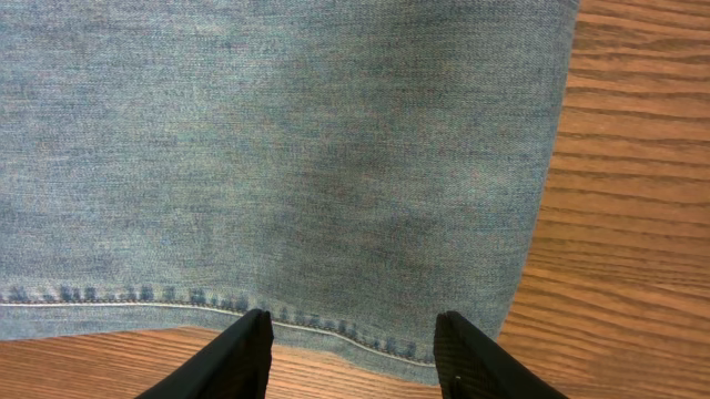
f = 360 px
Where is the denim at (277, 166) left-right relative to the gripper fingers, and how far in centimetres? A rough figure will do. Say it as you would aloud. Four centimetres to the left.
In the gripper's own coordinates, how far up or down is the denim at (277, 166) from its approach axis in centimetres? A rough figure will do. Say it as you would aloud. One centimetre up.
